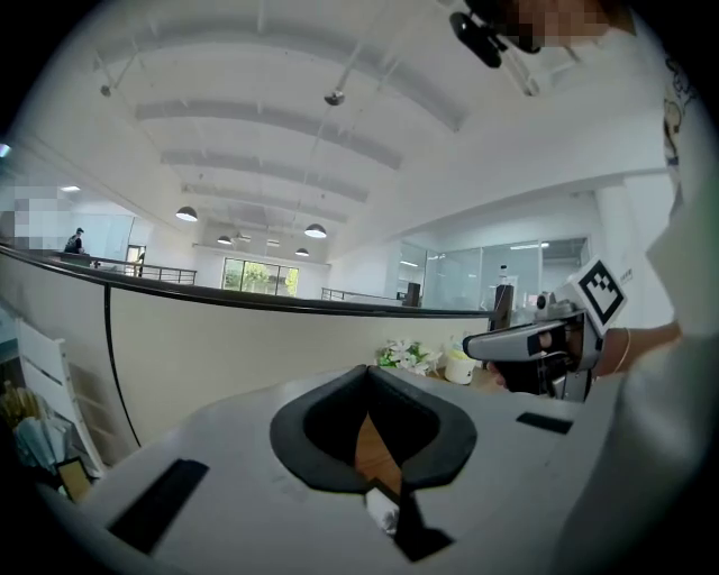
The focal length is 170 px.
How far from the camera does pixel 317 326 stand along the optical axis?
478 mm

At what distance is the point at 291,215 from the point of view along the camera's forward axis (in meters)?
4.52

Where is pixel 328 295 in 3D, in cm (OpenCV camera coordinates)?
(-108.7, 32.6, 508.1)

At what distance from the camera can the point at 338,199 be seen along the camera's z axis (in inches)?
158.17

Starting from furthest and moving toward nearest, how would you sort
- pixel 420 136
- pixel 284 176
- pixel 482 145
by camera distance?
pixel 284 176
pixel 420 136
pixel 482 145

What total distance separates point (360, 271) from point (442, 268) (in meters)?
2.21

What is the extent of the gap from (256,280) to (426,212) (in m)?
4.93

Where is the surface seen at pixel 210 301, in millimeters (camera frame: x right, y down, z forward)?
(-398, 42, 347)

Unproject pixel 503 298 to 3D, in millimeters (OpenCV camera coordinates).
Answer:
(1348, 125, 1352)

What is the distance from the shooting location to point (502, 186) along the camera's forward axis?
4.378 ft

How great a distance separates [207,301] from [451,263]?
4603 mm

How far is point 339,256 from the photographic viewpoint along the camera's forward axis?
5244mm

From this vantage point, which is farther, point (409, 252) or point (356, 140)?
point (409, 252)

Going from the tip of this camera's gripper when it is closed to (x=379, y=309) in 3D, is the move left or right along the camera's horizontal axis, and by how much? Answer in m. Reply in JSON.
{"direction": "right", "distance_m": 0.047}

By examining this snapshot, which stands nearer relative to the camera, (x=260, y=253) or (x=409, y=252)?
(x=409, y=252)

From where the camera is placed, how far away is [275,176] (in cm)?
312.5

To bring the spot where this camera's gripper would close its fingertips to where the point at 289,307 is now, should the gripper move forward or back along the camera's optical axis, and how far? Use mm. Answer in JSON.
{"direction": "forward", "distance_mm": 338}

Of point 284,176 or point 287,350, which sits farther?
point 284,176

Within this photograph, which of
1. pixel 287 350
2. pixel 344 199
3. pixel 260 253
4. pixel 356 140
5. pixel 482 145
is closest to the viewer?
pixel 287 350

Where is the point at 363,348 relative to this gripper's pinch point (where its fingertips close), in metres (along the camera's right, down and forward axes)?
(-0.010, 0.161, 0.437)

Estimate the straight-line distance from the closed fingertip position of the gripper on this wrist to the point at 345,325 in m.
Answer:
0.42

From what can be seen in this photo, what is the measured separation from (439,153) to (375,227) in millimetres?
2020

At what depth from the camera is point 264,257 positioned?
4.83 metres

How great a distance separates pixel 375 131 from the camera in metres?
2.24

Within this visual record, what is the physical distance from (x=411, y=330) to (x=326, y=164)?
3.69 m

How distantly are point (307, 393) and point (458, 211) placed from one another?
241.8 centimetres

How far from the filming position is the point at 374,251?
3947 millimetres
